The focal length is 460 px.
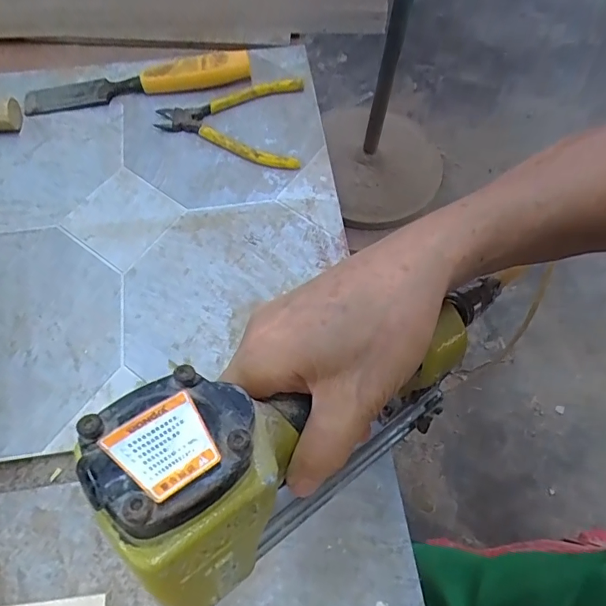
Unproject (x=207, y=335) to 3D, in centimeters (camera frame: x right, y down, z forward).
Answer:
(-7.8, 2.6, 38.0)

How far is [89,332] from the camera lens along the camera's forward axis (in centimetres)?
38.0

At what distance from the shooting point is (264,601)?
0.309 m

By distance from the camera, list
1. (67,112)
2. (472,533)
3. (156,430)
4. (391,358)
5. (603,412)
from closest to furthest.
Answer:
(156,430) → (391,358) → (67,112) → (472,533) → (603,412)

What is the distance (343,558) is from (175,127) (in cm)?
40.8

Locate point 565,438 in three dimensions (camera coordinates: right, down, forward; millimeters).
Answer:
(573, 295, 1009)

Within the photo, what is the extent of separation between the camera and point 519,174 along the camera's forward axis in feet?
0.794

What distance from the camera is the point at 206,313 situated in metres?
0.388

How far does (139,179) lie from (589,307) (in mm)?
1028

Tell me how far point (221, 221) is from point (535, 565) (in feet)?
1.443

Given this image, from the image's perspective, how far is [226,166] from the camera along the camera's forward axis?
1.473 feet

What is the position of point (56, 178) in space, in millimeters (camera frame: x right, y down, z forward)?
(-233, -118, 438)

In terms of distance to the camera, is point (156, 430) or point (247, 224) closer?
point (156, 430)

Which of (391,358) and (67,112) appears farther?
(67,112)

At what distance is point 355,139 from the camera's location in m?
1.191

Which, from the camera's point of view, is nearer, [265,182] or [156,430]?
[156,430]

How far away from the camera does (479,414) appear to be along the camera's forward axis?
3.347 ft

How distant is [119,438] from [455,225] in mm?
159

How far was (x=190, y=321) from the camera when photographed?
38.5 centimetres

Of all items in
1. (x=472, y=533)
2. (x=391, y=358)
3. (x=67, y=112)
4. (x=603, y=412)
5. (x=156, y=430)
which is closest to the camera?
(x=156, y=430)

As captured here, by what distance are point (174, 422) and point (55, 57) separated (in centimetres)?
55.0

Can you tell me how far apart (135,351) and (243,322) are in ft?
0.292

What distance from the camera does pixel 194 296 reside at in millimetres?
395
